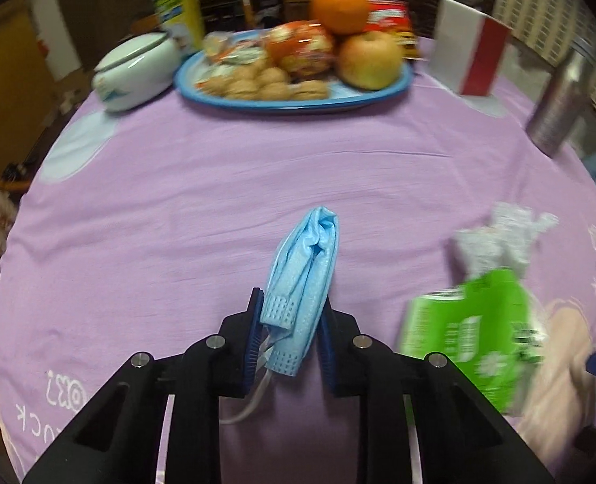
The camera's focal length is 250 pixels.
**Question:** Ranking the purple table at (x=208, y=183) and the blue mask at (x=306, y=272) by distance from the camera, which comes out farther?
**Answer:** The purple table

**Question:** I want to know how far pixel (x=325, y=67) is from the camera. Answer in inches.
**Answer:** 9.1 inches

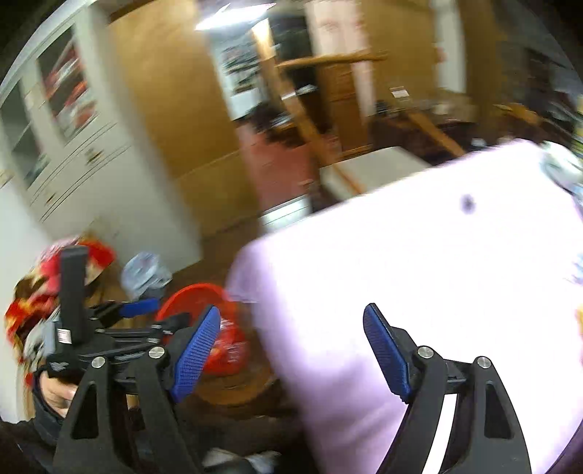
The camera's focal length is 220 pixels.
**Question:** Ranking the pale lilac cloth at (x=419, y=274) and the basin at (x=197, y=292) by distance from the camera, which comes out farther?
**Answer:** The basin

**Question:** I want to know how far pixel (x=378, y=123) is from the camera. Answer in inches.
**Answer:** 57.9 inches

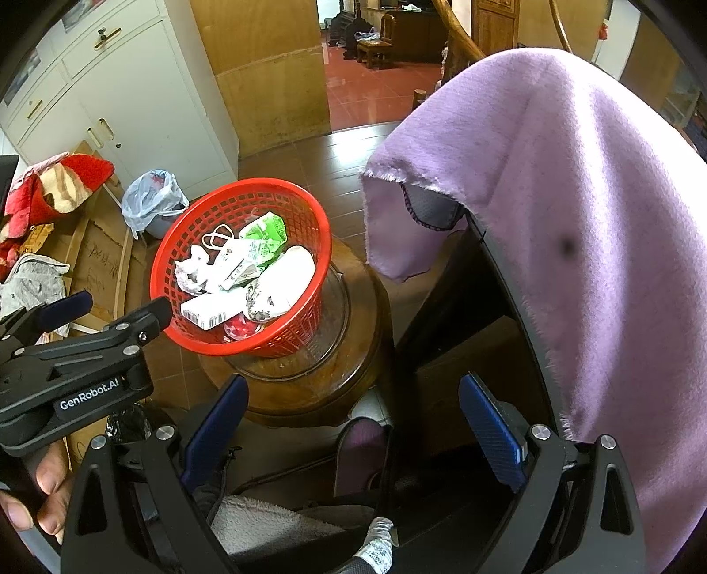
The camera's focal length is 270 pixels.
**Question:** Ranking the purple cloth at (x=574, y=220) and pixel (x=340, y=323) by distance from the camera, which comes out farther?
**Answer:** Pixel (x=340, y=323)

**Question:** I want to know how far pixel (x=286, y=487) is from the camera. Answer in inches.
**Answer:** 24.8 inches

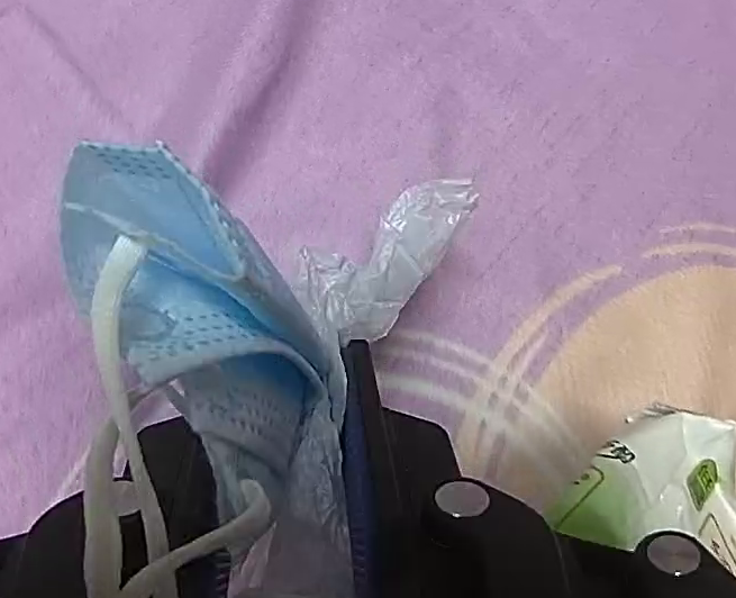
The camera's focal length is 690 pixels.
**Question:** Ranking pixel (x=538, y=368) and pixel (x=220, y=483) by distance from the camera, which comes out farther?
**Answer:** Pixel (x=538, y=368)

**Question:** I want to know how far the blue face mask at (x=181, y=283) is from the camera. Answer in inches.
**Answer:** 3.1 inches

